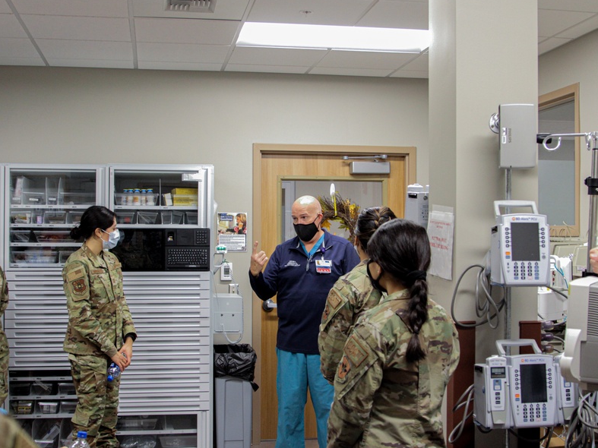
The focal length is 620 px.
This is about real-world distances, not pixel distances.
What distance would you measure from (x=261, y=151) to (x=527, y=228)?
2.93 metres

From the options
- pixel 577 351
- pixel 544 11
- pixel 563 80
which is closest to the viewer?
pixel 577 351

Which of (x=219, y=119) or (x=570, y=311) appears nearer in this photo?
(x=570, y=311)

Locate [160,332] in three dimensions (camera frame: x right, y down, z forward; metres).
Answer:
(-0.96, 0.76, 4.34)

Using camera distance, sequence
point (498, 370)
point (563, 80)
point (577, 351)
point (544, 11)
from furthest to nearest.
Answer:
1. point (563, 80)
2. point (544, 11)
3. point (498, 370)
4. point (577, 351)

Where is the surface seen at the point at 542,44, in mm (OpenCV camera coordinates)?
(1730, -1279, 4389)

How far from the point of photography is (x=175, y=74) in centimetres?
505

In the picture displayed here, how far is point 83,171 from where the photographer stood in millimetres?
4479

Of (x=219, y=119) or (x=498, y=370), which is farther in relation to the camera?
(x=219, y=119)

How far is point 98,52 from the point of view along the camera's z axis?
4.52 meters

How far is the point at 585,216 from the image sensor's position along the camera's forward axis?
4.28 m

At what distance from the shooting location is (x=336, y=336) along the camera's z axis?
2.47 metres

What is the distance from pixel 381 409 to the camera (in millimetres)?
1755

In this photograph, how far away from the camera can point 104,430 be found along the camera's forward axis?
12.2 ft

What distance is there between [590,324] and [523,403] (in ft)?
2.24

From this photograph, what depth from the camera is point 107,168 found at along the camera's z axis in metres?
4.43

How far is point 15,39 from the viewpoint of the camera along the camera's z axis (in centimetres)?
423

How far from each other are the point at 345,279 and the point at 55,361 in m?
2.58

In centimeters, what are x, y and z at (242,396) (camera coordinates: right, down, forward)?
(-40, 122, 439)

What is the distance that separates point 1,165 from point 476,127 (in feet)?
10.7

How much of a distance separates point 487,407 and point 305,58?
9.94 feet

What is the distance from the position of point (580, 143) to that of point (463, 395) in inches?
98.4
